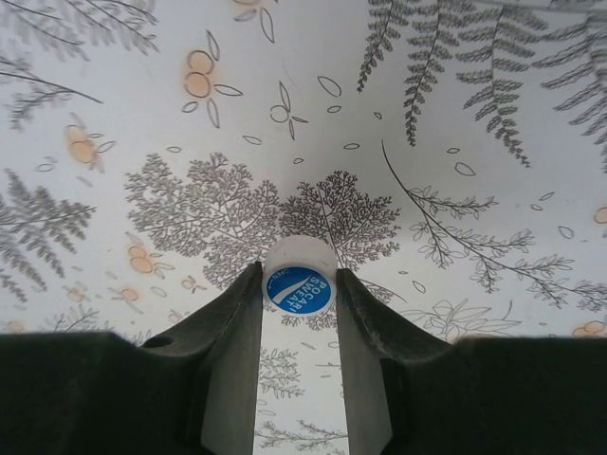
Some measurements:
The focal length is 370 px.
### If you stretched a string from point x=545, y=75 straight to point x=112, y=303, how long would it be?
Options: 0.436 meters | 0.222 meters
0.222 meters

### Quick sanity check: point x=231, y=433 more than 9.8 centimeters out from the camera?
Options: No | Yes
No

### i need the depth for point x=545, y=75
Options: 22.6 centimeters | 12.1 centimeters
12.1 centimeters

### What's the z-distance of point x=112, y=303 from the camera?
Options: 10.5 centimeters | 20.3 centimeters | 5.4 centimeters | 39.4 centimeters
20.3 centimeters

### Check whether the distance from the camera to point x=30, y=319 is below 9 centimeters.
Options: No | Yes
No

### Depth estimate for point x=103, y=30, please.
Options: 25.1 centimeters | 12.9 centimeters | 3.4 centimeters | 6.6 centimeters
12.9 centimeters

